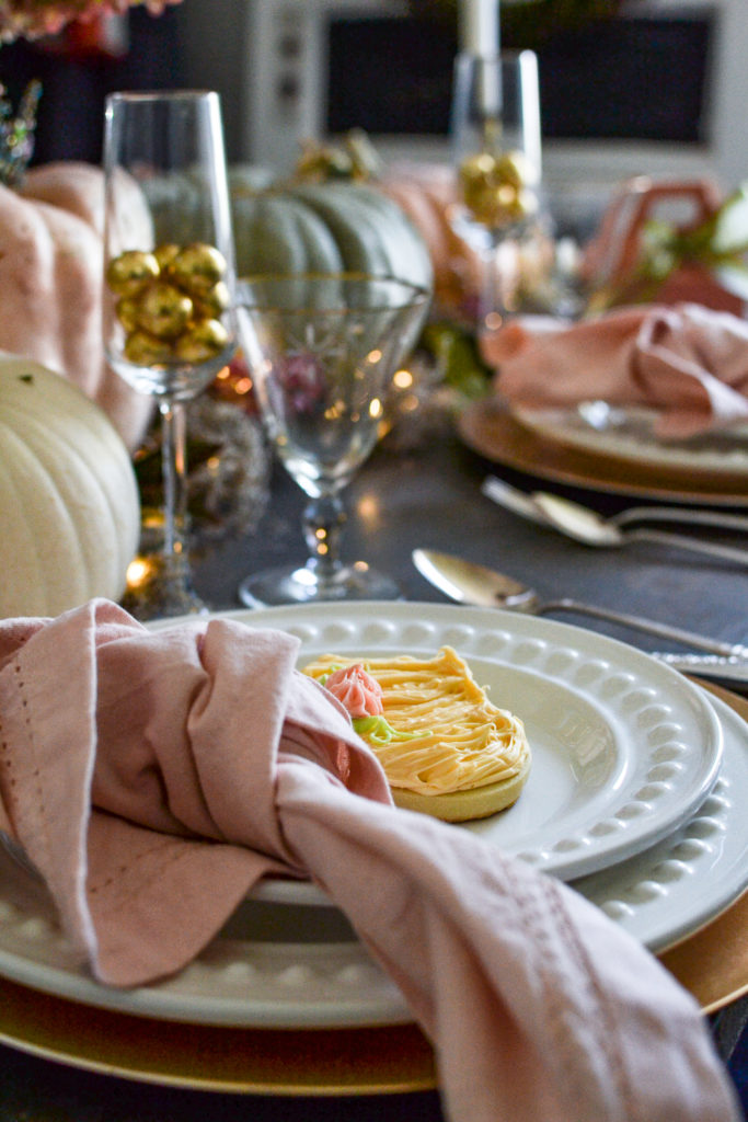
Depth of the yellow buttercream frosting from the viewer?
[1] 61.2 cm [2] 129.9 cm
[1] 61.2 cm
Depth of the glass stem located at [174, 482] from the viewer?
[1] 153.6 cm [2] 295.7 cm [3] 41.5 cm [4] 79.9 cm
[4] 79.9 cm
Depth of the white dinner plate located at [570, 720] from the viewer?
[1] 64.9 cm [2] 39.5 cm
[1] 64.9 cm
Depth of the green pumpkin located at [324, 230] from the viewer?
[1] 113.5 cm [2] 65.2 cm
[1] 113.5 cm
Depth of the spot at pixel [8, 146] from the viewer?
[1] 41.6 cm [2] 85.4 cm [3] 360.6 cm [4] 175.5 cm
[2] 85.4 cm
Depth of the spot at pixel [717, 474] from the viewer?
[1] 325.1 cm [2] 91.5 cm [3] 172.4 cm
[2] 91.5 cm
